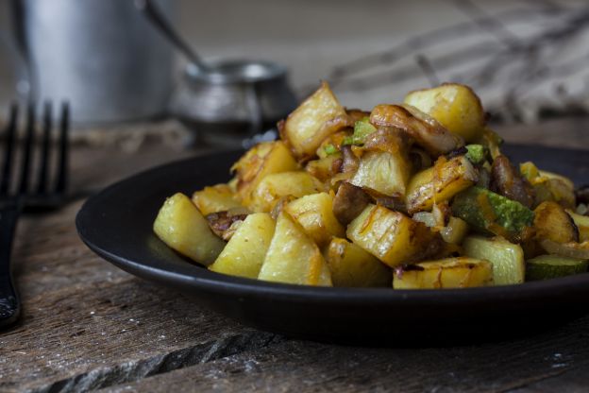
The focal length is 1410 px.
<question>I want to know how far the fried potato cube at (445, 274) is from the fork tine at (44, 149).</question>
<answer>27.3 centimeters</answer>
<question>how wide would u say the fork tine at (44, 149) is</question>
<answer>0.3 centimeters</answer>
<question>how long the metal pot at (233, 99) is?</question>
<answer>6.2 centimeters</answer>
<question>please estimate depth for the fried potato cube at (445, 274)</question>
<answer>40.6 centimeters</answer>
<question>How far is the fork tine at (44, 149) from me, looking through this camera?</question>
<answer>62.7 centimeters</answer>
